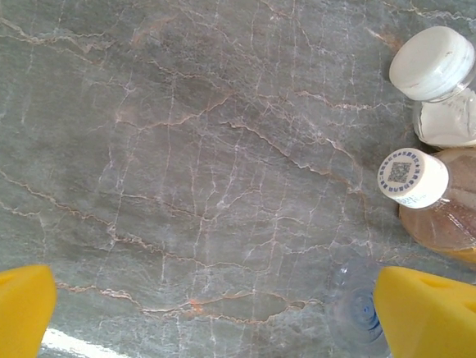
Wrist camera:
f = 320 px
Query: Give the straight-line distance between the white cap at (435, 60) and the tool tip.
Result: Around 17.4 cm to the white cap at (435, 60).
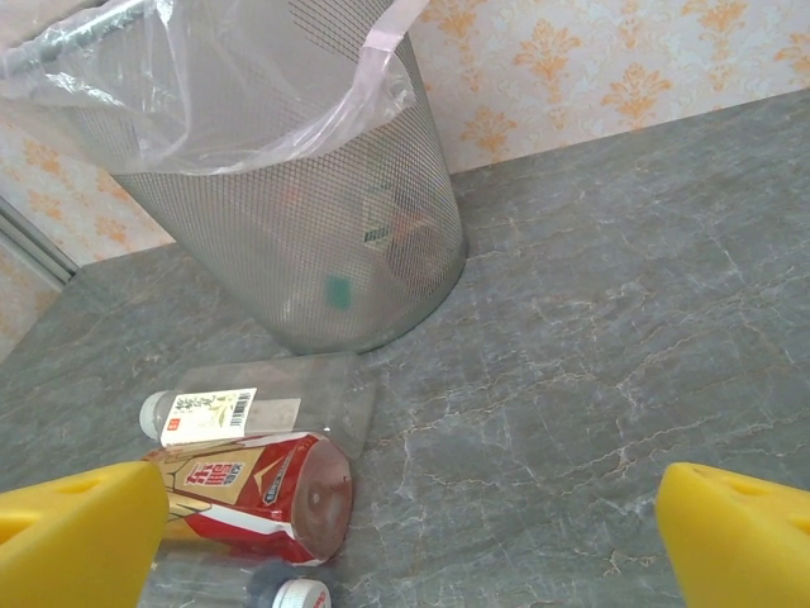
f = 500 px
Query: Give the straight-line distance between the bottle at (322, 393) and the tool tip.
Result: Around 26.4 cm to the bottle at (322, 393).
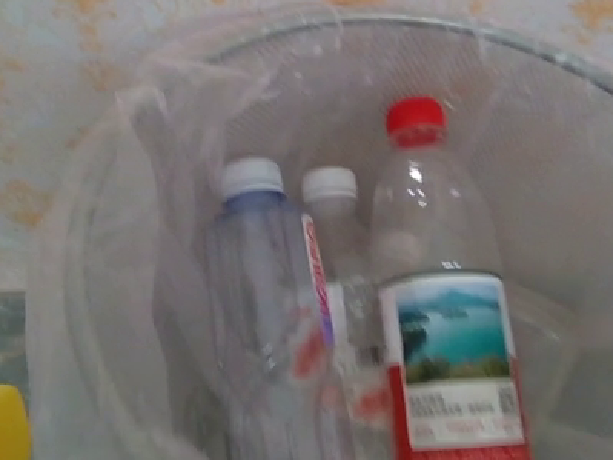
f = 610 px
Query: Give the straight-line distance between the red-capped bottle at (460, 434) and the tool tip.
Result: Around 17.5 cm to the red-capped bottle at (460, 434).
